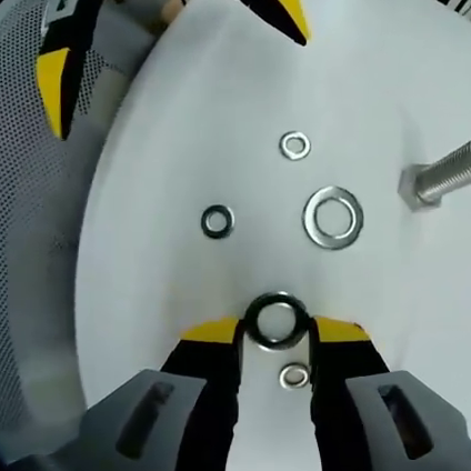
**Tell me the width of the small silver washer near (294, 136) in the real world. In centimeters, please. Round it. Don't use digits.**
Two centimetres

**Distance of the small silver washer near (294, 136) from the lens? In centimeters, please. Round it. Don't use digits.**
Fourteen centimetres

